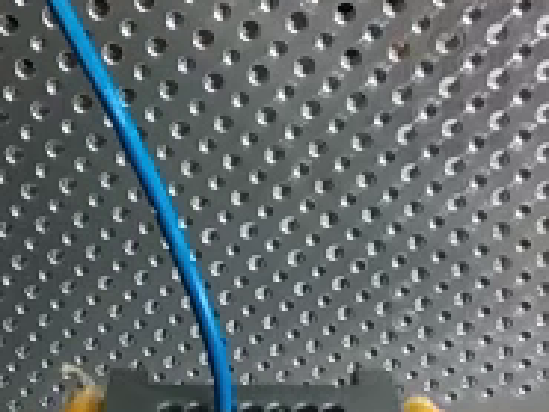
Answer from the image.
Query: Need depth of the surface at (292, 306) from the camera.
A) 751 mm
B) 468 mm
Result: B
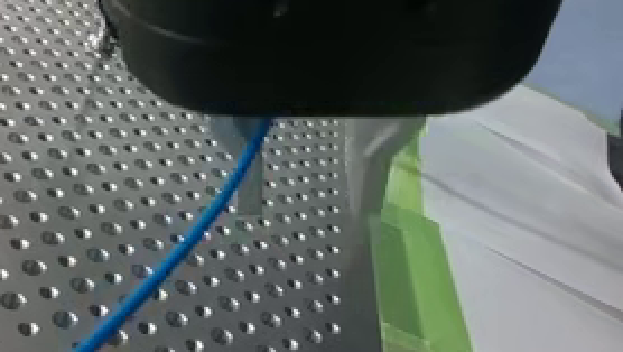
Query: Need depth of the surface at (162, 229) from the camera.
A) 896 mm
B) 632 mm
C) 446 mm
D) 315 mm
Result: D
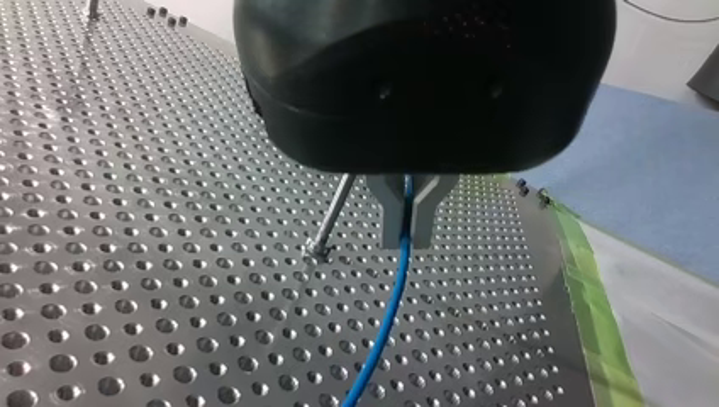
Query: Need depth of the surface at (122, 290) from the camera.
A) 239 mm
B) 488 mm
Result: A
